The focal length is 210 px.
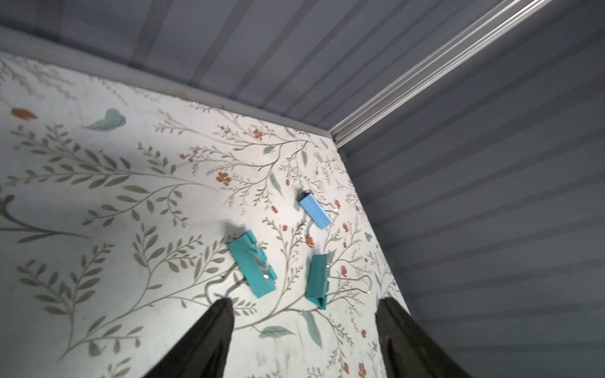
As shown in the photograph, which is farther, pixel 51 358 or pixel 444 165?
pixel 444 165

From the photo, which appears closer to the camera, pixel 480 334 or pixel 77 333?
pixel 77 333

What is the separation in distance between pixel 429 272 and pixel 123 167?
0.541 m

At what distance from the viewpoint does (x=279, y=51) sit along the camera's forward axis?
10.25 inches

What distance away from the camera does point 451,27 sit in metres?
0.360

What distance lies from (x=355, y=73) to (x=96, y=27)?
33.2 centimetres

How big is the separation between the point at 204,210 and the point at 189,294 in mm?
61

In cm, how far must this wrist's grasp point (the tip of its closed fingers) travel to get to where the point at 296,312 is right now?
12.9

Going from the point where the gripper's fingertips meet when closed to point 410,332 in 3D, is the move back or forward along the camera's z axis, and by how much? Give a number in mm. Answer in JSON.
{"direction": "back", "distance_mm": 25}

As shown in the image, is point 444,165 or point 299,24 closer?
point 299,24

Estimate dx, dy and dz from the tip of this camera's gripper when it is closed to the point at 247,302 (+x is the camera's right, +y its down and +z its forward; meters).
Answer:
(-0.045, 0.038, 0.080)

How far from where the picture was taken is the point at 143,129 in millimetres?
168

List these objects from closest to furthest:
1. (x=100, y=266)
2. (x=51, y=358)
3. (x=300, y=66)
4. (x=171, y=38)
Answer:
1. (x=51, y=358)
2. (x=100, y=266)
3. (x=171, y=38)
4. (x=300, y=66)

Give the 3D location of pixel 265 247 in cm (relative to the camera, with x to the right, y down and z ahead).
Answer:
(-3.7, 5.5, 21.1)

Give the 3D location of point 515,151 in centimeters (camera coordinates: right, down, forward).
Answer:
(37.4, -6.0, 37.2)

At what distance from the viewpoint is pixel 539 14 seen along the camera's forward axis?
1.134 feet

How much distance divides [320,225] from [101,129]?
231mm

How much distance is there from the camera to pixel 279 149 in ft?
0.981

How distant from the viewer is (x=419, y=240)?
46.8cm

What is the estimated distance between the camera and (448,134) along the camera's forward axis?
16.74 inches

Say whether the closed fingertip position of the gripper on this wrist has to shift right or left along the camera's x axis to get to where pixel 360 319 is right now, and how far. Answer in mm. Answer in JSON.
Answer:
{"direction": "right", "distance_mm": 78}

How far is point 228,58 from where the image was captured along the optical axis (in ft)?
0.790

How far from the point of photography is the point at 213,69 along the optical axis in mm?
246

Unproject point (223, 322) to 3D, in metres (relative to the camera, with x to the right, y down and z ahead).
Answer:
(-0.032, 0.050, 0.085)

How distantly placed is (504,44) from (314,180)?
1.326 ft

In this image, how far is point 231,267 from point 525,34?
561 millimetres

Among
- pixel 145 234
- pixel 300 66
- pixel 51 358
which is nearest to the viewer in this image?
pixel 51 358
